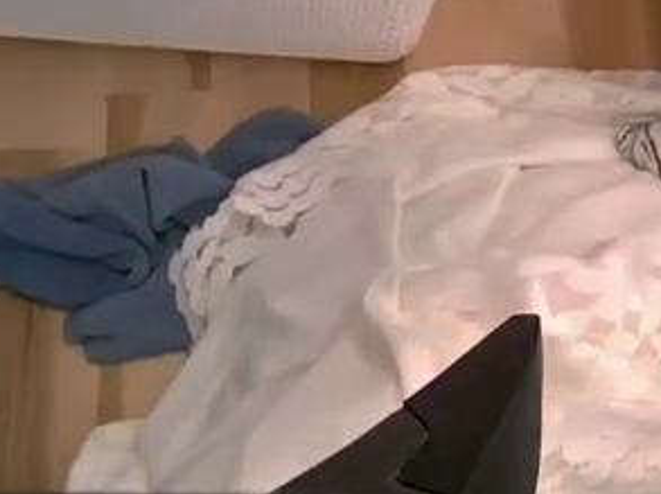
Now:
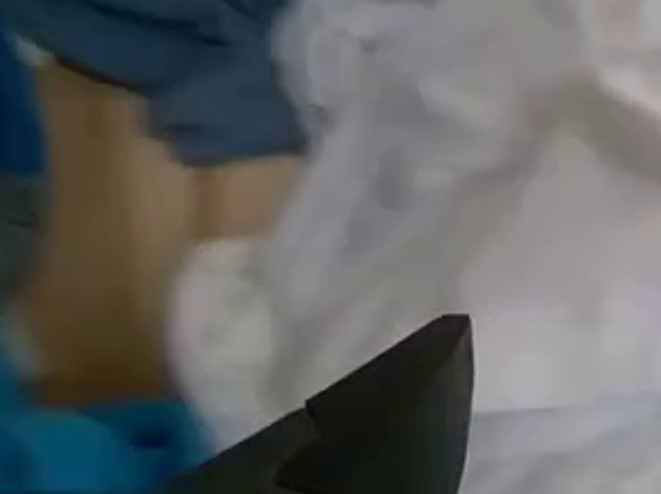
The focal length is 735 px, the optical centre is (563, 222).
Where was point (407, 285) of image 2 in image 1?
[228, 452]
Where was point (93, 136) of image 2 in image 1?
[25, 345]
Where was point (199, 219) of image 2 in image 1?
[103, 406]
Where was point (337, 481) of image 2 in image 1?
on the gripper
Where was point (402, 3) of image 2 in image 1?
[264, 237]
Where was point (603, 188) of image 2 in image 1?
[352, 376]
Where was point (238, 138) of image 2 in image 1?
[136, 342]
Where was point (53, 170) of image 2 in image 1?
out of view
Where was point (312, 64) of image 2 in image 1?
[194, 284]
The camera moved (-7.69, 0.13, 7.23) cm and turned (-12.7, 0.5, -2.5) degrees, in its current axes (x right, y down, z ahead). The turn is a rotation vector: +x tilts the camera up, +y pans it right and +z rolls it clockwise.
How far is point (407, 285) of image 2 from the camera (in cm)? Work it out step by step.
In image 1: (228, 452)
Lens distortion: small
With the camera's turn undone = (228, 452) rotated by (12.7, -0.5, 2.5) degrees = (228, 269)
Parallax in x = 228 - 407 = -179 px
Pixels from centre = 228 - 563 = -335 px
Depth = (focal length * move right - pixels from centre * move ahead) / parallax = (735 * (-7.69) - (-335) * 7.23) / (-179) = (-5652.15 - (-2422.05)) / (-179) = -3230.1 / (-179) = 18.0 cm
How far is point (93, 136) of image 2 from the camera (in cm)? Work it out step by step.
In image 1: (25, 345)
Lens distortion: too large to triangulate
Estimated depth ~ 21.9 cm
